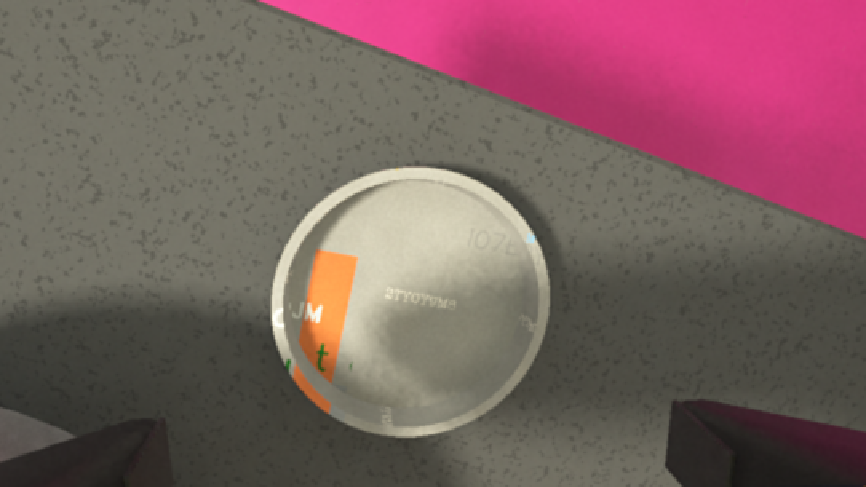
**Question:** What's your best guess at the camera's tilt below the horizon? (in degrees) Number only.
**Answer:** 76

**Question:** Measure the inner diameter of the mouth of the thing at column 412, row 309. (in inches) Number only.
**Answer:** 3

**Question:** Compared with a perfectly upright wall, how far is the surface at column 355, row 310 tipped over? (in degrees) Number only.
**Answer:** 90

